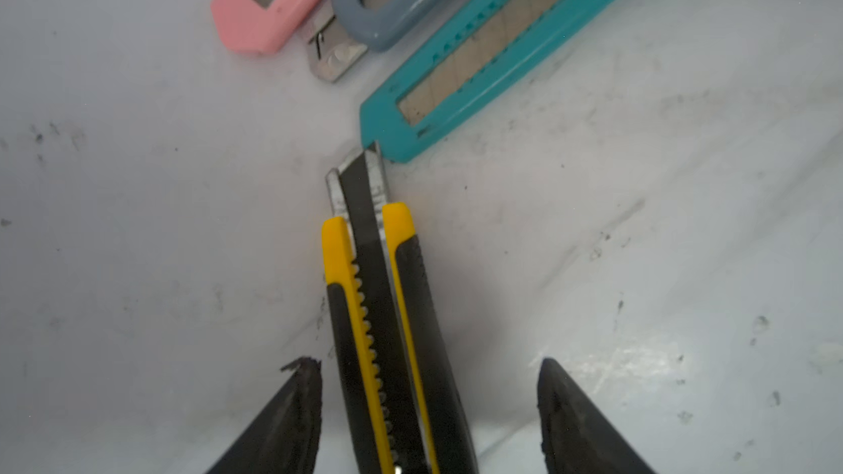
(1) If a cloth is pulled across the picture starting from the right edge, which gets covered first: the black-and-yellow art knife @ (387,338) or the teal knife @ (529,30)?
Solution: the teal knife
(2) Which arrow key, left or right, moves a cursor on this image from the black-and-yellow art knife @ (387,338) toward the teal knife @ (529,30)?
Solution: right
